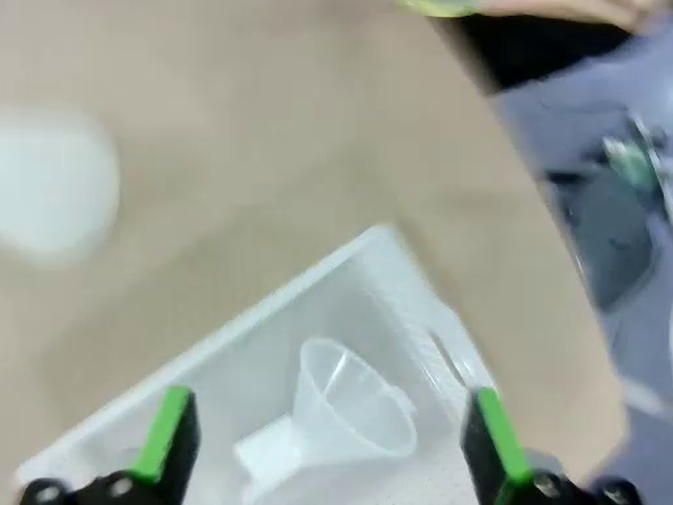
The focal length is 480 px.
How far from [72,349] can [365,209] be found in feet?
0.793

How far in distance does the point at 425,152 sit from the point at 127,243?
0.233 metres

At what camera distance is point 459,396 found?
0.378m

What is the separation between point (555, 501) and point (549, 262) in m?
0.342

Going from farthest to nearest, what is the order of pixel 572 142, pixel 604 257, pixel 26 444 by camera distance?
1. pixel 572 142
2. pixel 604 257
3. pixel 26 444

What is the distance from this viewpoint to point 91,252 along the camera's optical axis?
30.6 cm

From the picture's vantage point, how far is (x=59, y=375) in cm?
30.2

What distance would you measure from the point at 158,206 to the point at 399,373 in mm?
222

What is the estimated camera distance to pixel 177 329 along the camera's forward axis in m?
0.323

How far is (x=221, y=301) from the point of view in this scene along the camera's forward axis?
12.98 inches

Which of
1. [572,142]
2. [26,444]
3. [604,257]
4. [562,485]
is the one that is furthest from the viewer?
[572,142]

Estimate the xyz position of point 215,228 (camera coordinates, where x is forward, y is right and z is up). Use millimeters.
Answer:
(327, -85, 17)

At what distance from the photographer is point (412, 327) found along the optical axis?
14.38 inches

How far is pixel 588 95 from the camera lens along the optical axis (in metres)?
1.499

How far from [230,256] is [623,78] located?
1.855 meters

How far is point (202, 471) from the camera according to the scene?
1.082 feet

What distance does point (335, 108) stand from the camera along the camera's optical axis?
344 mm

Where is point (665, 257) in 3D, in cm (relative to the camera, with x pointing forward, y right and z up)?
(150.0, 125.2, -0.5)

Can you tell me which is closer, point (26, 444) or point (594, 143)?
point (26, 444)

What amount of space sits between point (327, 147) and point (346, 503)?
0.943 ft

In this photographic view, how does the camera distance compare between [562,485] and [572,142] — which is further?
[572,142]

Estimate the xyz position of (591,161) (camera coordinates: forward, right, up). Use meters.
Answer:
(1.489, 0.896, 0.325)
